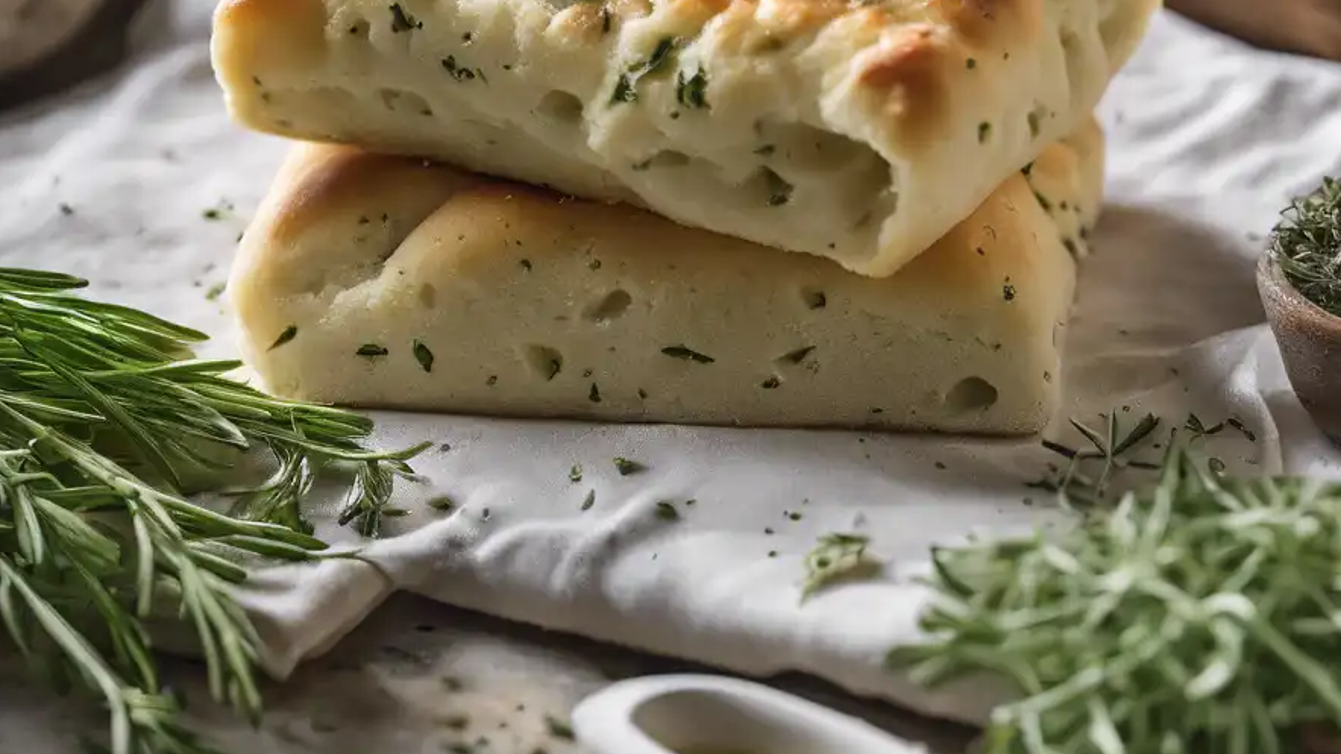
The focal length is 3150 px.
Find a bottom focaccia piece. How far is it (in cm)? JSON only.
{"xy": [650, 302], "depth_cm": 41.5}
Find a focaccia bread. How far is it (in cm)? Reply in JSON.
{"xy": [703, 59], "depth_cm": 40.0}
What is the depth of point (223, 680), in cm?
37.6
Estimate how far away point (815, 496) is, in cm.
40.2
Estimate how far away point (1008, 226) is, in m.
0.42
